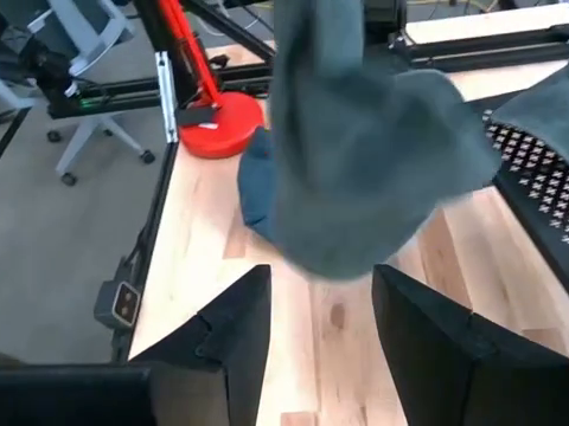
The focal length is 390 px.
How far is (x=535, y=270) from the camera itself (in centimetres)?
44.8

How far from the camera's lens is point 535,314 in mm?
418

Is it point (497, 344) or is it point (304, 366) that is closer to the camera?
point (497, 344)

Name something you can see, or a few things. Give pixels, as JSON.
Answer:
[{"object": "hat", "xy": [365, 154]}]

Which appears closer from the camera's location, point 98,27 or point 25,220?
point 98,27

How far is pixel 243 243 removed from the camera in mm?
532

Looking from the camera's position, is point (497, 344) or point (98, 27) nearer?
point (497, 344)

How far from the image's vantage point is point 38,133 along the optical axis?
7.355 feet

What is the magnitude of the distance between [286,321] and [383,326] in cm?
37.7

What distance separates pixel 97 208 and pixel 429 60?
159.8 cm

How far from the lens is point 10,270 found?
1.65 metres

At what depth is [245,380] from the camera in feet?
0.23

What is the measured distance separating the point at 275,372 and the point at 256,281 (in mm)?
367

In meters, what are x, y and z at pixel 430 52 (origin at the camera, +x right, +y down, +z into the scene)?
(0.274, -0.301, 0.711)

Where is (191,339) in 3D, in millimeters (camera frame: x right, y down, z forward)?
(-16, 21, 64)

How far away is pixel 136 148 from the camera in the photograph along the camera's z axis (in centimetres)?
190.4

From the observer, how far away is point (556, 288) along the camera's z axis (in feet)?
1.42

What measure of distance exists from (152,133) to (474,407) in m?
2.16
